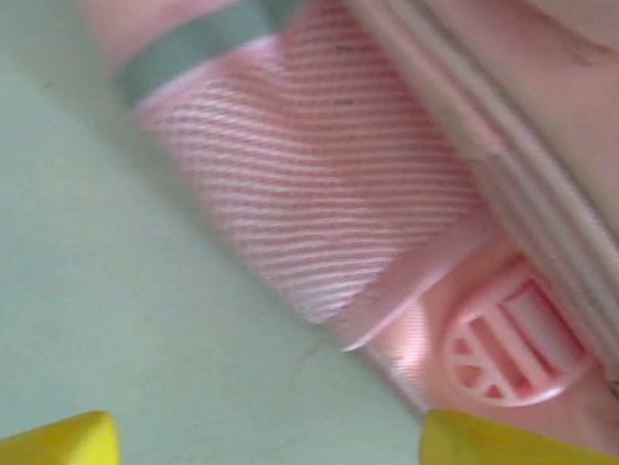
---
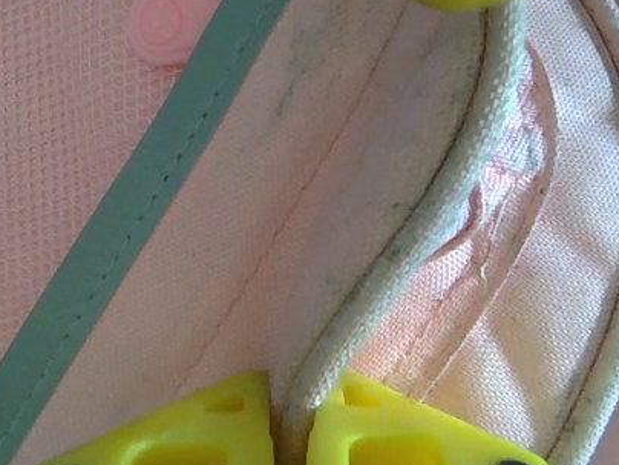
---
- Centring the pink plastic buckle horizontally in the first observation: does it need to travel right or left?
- left
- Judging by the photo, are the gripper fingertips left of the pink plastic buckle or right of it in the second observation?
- right
